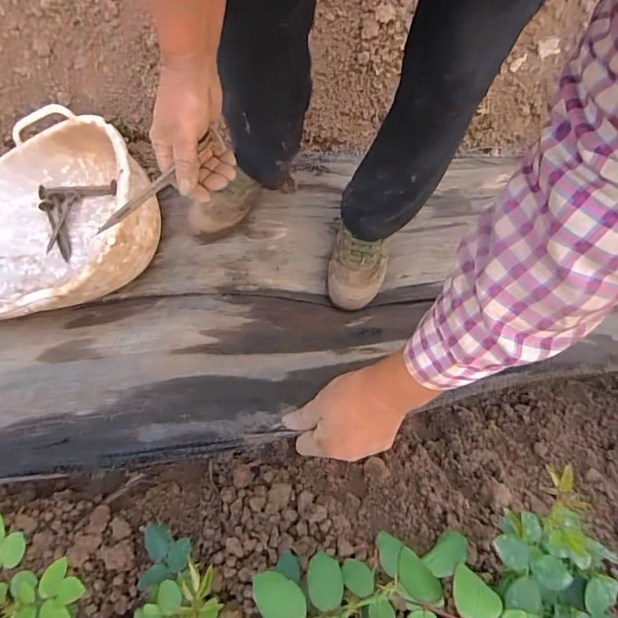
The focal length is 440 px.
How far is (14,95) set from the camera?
0.855 m

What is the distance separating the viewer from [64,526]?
1.519 ft

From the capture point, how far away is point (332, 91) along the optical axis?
2.890 ft

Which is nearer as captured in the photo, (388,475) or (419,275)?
(388,475)

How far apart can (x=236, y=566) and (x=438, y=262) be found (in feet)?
2.053

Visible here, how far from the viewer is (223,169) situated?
0.443 m

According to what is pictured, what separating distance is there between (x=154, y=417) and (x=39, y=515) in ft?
0.549

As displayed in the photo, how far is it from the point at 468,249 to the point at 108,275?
598 millimetres

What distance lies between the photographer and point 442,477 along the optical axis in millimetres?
555

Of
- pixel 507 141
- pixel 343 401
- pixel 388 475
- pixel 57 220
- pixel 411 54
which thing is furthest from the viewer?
pixel 507 141

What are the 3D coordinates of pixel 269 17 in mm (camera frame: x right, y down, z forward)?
(-48, -353, 505)

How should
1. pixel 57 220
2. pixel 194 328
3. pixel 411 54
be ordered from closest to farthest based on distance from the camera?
1. pixel 411 54
2. pixel 194 328
3. pixel 57 220

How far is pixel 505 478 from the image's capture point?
0.571 meters

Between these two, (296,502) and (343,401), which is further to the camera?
(296,502)

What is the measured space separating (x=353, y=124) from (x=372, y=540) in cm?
76.5

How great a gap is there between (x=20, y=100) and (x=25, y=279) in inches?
15.42

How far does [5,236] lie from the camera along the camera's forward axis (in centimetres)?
83.1

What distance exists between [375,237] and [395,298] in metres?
0.129

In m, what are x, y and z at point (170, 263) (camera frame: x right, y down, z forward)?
(-0.268, -0.090, 0.825)

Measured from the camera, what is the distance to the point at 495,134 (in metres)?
0.939

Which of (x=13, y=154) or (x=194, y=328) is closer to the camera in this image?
(x=194, y=328)

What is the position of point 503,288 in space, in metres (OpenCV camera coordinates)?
(0.107, -0.012, 0.253)

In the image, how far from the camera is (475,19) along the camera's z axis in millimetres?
411
